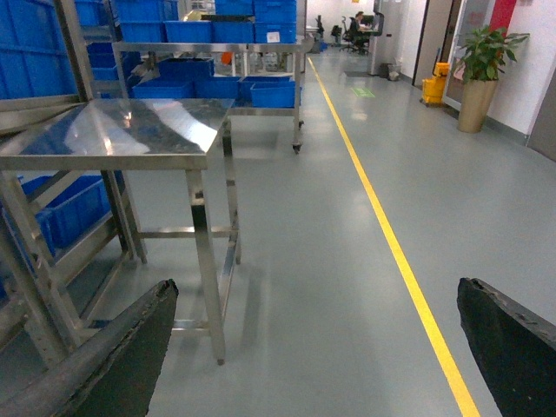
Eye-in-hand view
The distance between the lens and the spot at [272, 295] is 1.53 meters.
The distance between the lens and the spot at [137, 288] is 1.57 meters.
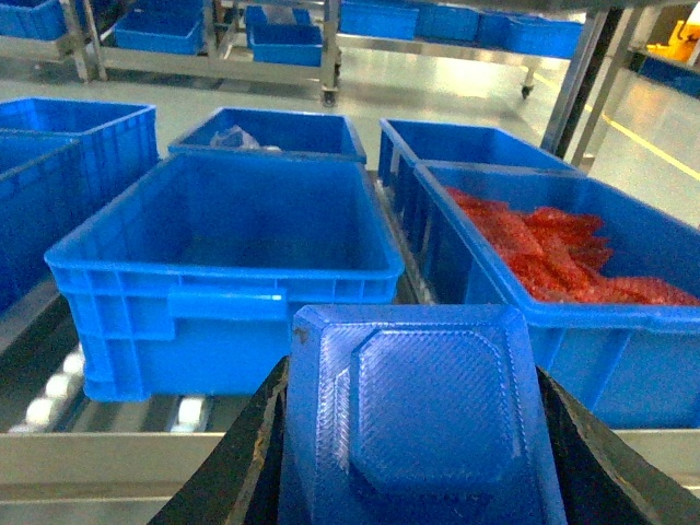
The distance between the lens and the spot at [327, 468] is 0.07 meters.
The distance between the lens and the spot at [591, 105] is 1.02 meters.
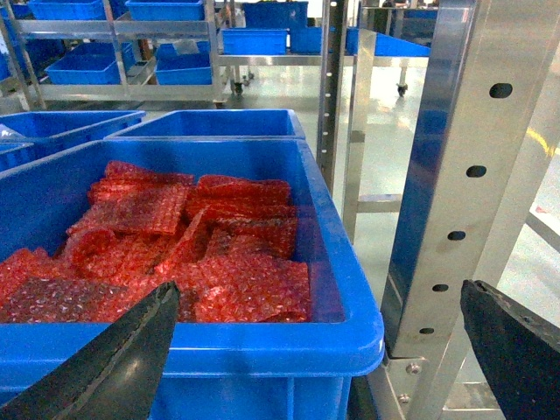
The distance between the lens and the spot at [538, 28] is 0.18 meters.
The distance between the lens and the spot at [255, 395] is 0.16 meters.
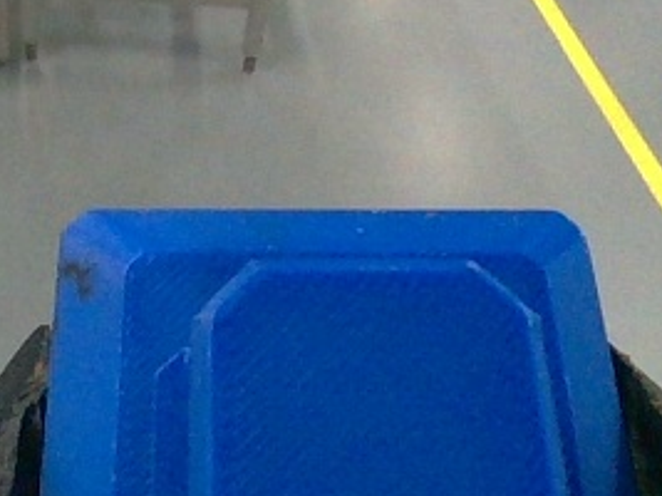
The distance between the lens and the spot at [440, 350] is 0.08 meters.
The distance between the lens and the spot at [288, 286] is 0.08 meters.
